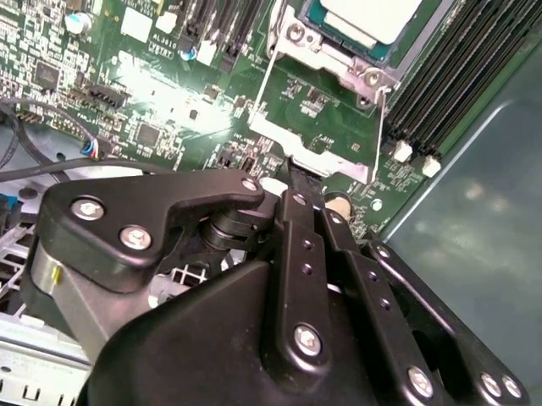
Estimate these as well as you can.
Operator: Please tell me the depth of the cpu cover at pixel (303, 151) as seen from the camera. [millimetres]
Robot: Somewhere near 182mm.
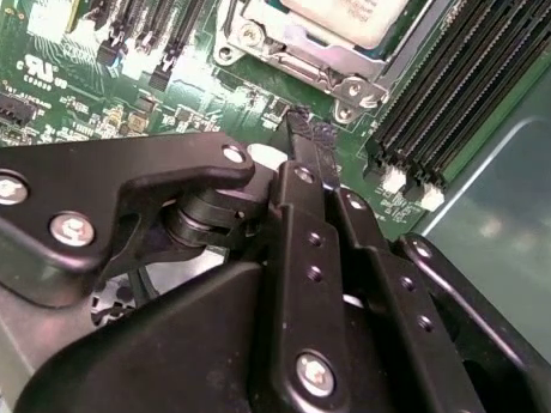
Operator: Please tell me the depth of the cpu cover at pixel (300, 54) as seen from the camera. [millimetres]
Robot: Somewhere near 181mm.
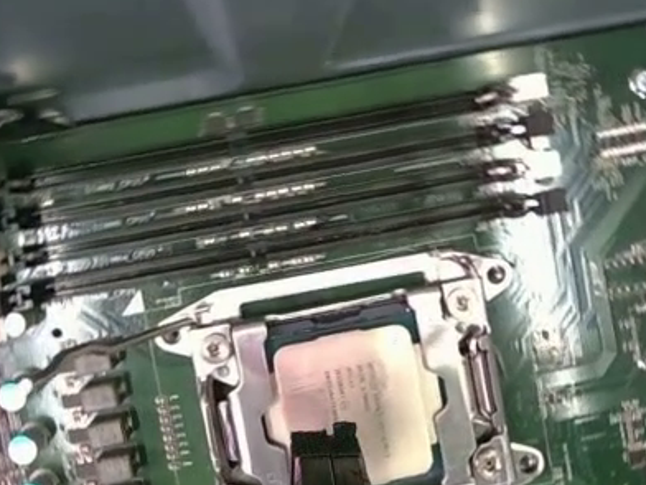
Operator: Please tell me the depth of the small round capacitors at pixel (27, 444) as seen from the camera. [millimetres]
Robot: Somewhere near 176mm.
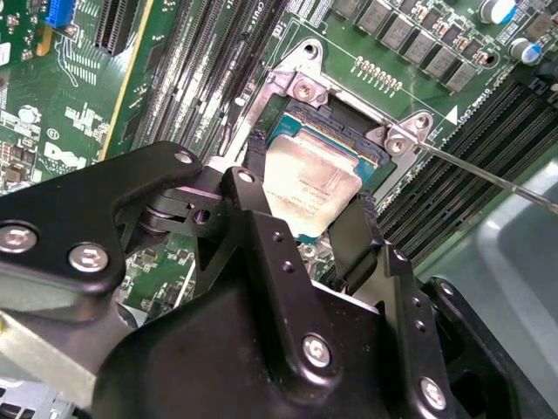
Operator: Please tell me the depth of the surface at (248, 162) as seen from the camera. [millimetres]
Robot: Somewhere near 124mm.
